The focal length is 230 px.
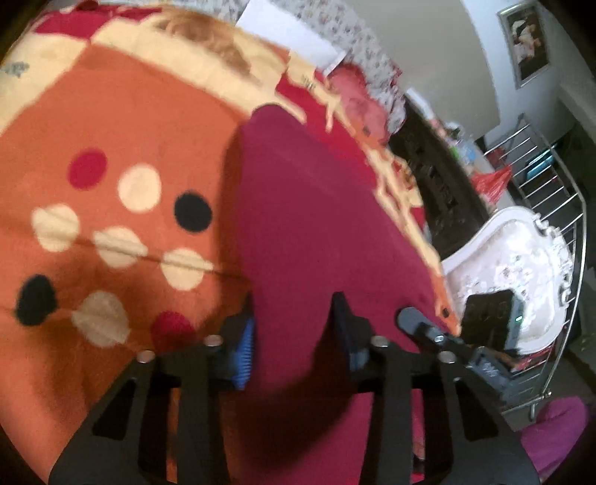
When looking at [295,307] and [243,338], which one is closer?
[243,338]

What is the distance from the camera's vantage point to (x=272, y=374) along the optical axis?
0.093 metres

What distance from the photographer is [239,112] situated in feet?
0.594

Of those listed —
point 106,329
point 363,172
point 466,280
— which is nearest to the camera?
point 106,329

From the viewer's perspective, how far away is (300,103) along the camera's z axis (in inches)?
14.05

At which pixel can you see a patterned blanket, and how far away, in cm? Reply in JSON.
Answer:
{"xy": [123, 123], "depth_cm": 11.3}

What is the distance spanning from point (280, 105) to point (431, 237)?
1060mm

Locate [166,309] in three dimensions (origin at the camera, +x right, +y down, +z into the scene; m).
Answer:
(-0.067, 0.034, 0.104)

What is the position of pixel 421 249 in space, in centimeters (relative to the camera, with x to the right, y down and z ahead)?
(27.0, 1.0, 43.7)

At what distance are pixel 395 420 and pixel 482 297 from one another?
24.8cm

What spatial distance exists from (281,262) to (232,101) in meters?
0.161

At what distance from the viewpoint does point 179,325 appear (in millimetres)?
104

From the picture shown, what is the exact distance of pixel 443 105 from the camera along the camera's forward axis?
1.248 metres

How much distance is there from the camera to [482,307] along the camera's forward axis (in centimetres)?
18.7

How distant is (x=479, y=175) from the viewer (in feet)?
2.988

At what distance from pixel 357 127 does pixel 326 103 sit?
175 mm

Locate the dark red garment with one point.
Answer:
(317, 208)

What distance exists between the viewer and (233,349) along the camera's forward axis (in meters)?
0.076

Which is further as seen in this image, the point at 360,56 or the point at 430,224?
the point at 430,224
